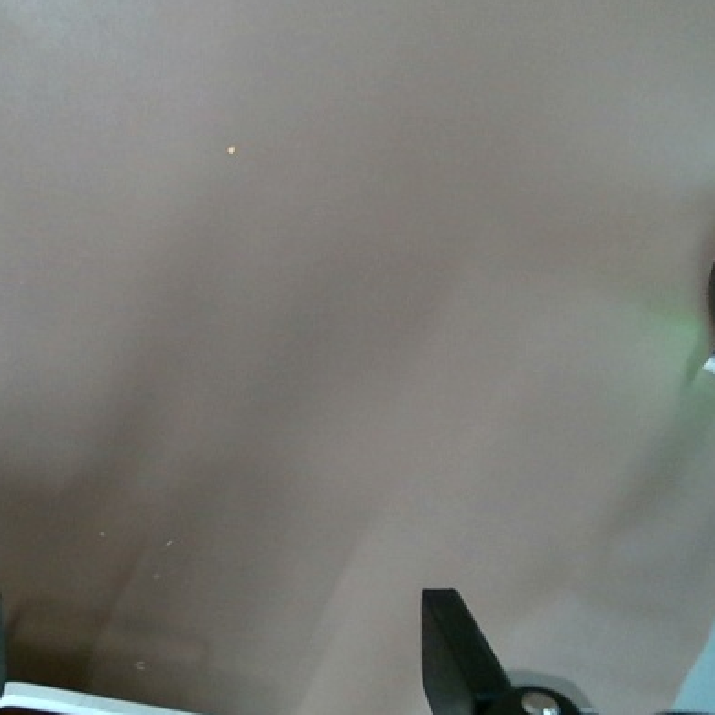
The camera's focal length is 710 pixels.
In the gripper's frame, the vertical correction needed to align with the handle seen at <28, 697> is 180 millimeters down.
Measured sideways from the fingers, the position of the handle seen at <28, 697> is 125 millimeters to the left.
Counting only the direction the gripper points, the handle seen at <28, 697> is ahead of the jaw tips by 239 millimeters.
